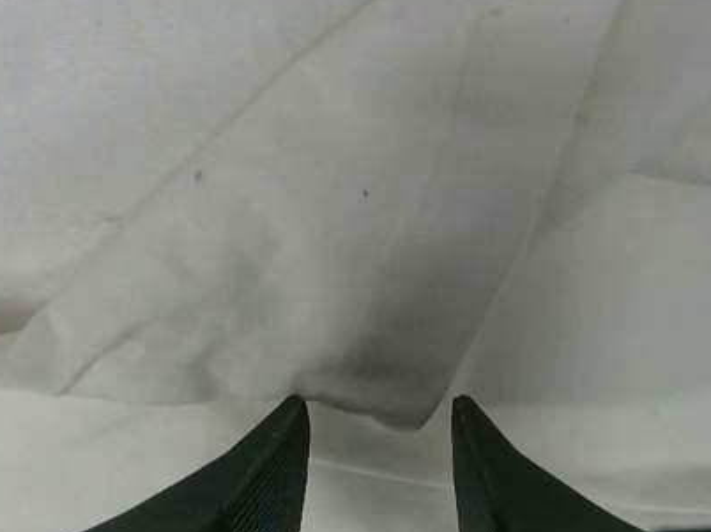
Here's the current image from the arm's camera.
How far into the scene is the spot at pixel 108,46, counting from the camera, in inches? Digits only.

5.3

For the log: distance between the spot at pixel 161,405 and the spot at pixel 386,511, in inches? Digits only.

2.4

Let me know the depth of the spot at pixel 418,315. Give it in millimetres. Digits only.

147

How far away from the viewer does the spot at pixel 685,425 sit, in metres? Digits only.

0.145

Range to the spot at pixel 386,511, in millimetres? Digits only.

173

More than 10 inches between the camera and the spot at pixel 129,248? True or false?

False.

